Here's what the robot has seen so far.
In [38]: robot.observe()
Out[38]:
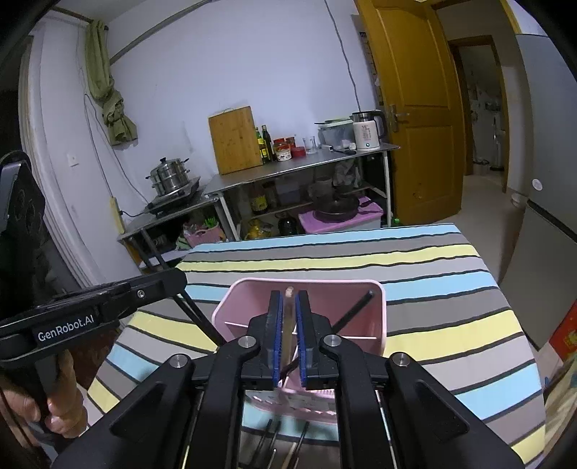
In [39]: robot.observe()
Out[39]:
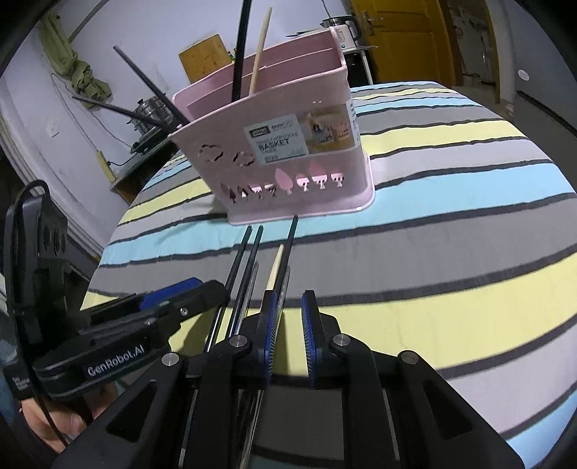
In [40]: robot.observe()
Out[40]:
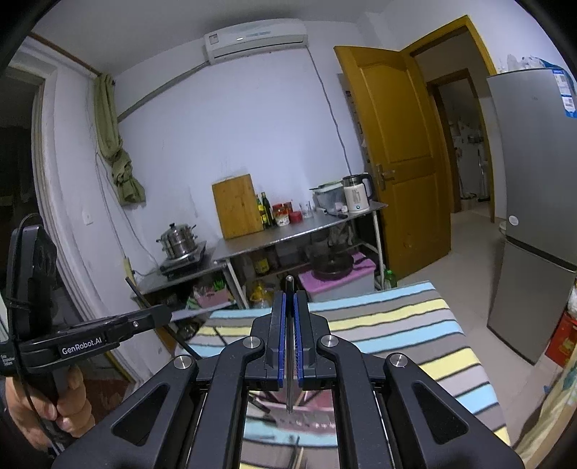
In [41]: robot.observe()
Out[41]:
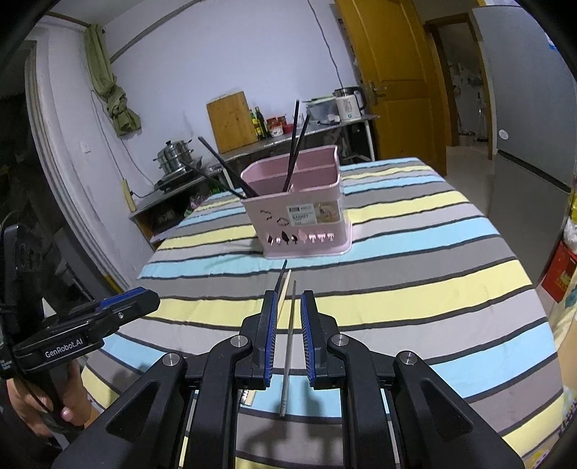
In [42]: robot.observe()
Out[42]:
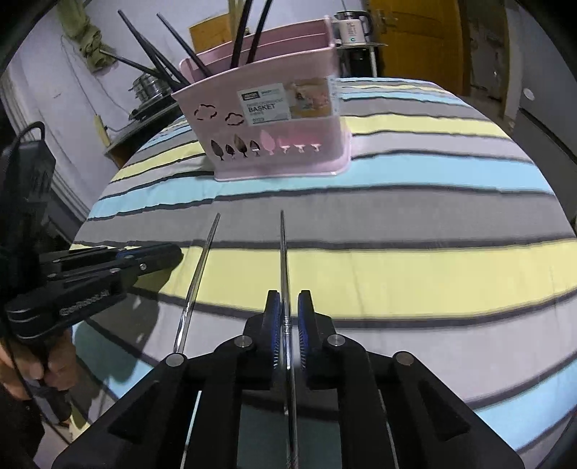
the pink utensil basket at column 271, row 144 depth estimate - 18 cm
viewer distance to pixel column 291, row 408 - 9 cm
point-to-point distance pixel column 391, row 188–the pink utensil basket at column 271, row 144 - 11 cm
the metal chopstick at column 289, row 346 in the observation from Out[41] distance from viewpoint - 23 cm
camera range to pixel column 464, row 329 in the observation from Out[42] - 9 cm
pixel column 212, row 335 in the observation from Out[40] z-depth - 62 cm
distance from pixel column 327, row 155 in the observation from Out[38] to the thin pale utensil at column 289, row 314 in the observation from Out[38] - 129 cm
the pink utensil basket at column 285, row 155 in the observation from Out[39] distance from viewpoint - 15 cm
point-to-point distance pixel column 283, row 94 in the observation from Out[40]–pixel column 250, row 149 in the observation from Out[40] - 55 cm
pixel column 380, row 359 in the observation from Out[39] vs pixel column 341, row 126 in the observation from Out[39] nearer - pixel column 380, row 359 in the observation from Out[39]
